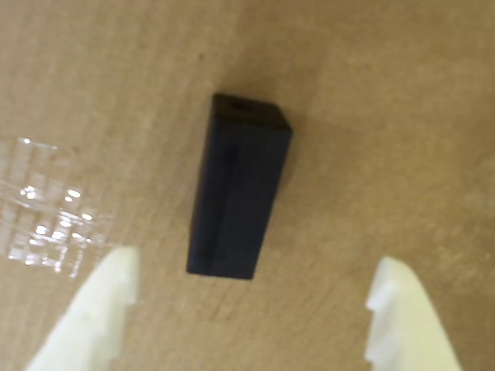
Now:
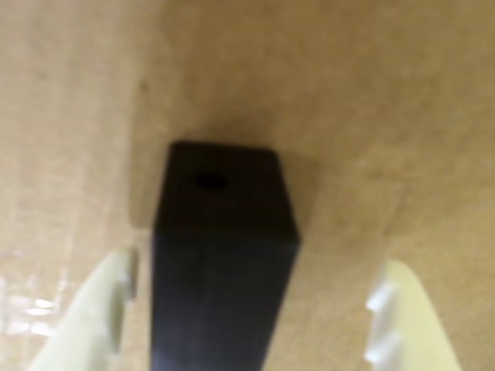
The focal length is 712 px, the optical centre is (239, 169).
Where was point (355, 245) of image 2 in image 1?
[323, 180]
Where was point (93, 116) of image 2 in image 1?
[168, 74]
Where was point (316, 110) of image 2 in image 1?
[304, 80]
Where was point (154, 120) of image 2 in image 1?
[205, 79]
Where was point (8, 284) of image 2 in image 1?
[87, 193]
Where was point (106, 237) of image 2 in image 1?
[160, 161]
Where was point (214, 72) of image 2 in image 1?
[246, 50]
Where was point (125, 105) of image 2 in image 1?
[189, 68]
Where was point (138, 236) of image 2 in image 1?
[181, 162]
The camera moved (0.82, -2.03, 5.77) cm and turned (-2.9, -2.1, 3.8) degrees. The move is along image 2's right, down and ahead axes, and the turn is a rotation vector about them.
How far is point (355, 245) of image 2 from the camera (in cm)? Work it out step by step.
In image 1: (323, 180)
Lens distortion: small
With the camera's turn undone = (323, 180) rotated by (2.9, 2.1, -3.8) degrees = (349, 137)
Shift in y = 137 − 245 = -108 px
Pixels from centre = 137 − 169 = -32 px
Depth = (focal length × move down − pixels from centre × move ahead) ÷ shift = (712 × (-2.03) − (-32) × 5.77) ÷ (-108) = (-1445.36 − (-184.64)) ÷ (-108) = -1260.72 ÷ (-108) = 11.7 cm
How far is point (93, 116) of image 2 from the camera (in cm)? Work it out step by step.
In image 1: (168, 74)
Lens distortion: small
With the camera's turn undone = (168, 74) rotated by (2.9, 2.1, -3.8) degrees = (186, 42)
Shift in x = 186 − 93 = 93 px
Pixels from centre = 186 − 239 = -53 px
Depth = (focal length × move right − pixels from centre × move ahead) ÷ shift = (712 × 0.82 − (-53) × 5.77) ÷ 93 = (583.84 − (-305.81)) ÷ 93 = 889.65 ÷ 93 = 9.6 cm
